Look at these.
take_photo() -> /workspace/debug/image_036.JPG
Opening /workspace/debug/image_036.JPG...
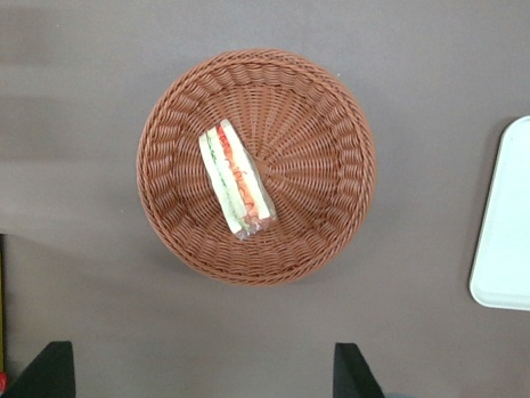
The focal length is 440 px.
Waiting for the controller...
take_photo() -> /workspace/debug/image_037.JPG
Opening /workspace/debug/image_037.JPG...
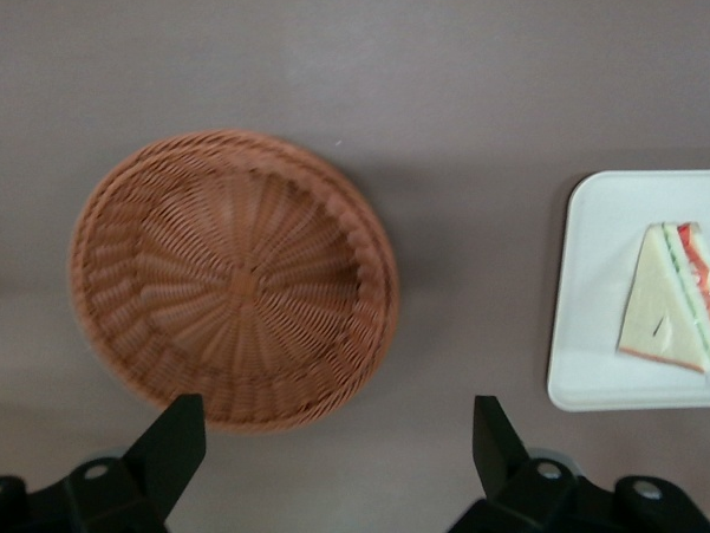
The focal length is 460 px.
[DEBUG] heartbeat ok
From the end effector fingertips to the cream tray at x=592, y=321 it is 404 millimetres.
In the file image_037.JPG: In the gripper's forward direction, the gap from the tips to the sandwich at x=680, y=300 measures 260 millimetres.
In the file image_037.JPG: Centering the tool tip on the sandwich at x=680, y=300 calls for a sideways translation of 300 millimetres right.
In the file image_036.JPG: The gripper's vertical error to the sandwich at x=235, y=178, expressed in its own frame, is 27 millimetres up.
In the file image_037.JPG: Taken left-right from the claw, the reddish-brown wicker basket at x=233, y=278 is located 128 millimetres left.
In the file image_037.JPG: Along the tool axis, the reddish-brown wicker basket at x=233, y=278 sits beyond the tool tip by 292 millimetres.
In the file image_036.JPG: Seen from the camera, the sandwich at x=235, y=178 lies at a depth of 512 millimetres.
